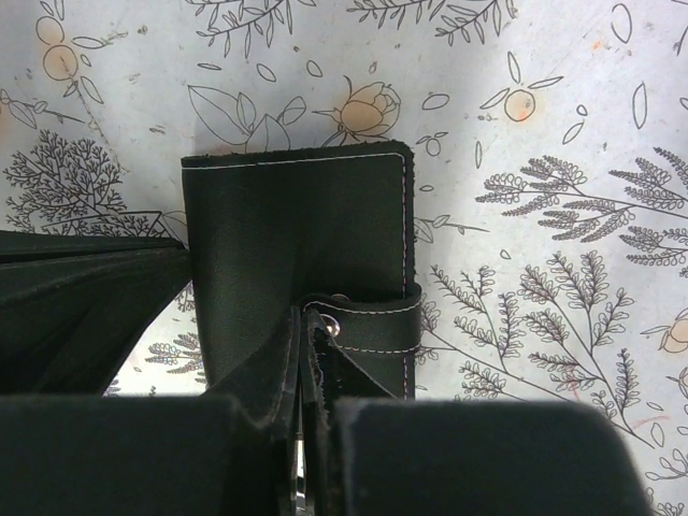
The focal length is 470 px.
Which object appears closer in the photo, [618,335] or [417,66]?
[417,66]

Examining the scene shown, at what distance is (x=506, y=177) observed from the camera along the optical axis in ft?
0.513

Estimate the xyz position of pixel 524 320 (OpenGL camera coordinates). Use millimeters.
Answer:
(64, -23, -172)

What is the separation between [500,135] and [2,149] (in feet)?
0.574

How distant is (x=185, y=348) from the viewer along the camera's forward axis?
183 millimetres

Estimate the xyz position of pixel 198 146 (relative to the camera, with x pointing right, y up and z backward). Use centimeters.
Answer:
(-5.0, 3.8, -15.7)

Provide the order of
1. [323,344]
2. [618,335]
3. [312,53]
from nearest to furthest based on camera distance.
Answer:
[323,344] < [312,53] < [618,335]

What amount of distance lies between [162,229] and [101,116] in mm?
44

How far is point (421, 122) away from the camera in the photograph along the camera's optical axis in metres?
0.152

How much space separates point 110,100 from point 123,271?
62 mm

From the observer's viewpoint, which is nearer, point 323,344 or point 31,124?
point 323,344

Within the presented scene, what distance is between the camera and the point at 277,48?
0.146 meters

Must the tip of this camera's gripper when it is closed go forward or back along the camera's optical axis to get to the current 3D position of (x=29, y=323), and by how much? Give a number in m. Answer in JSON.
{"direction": "back", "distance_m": 0.034}

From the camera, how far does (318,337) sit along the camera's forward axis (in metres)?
0.115

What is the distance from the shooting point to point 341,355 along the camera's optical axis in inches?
4.05

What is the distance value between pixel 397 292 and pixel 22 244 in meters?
0.112

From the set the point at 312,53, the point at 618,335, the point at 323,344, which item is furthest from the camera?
the point at 618,335

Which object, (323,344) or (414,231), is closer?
(323,344)

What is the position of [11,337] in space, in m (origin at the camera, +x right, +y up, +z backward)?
(-0.086, -0.020, -0.111)

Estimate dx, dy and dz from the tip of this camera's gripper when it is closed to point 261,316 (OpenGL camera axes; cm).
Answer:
(-1.5, -0.1, -1.3)

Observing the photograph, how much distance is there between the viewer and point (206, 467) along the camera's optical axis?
0.030 metres

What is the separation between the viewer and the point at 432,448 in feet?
0.104

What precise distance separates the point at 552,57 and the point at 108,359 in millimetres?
166

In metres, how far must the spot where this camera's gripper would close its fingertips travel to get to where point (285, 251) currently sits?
0.023

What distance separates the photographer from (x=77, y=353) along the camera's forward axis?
13.1 cm

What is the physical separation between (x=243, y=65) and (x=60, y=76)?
65mm

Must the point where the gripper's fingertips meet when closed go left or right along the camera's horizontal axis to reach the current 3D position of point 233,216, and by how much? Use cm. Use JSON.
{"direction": "left", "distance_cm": 2.3}
